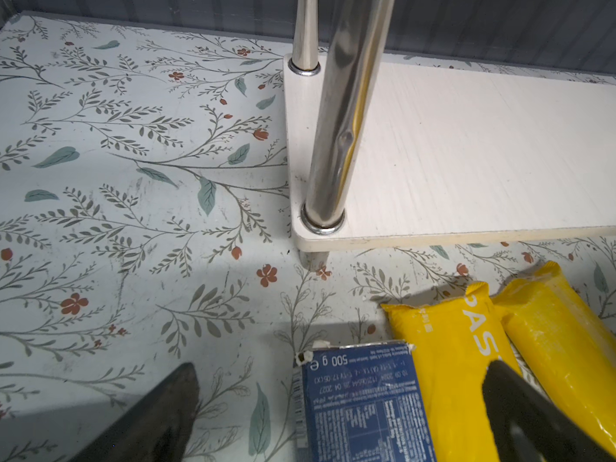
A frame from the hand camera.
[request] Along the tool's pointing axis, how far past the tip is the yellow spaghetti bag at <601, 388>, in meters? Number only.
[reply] 0.064
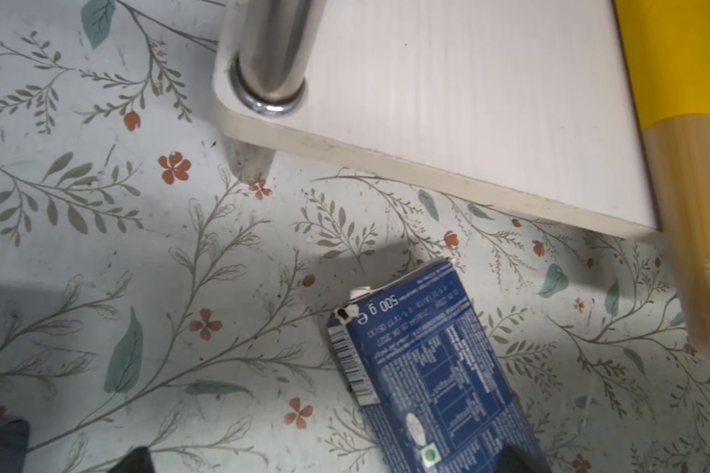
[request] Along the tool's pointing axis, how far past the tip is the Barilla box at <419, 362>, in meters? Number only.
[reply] 0.067
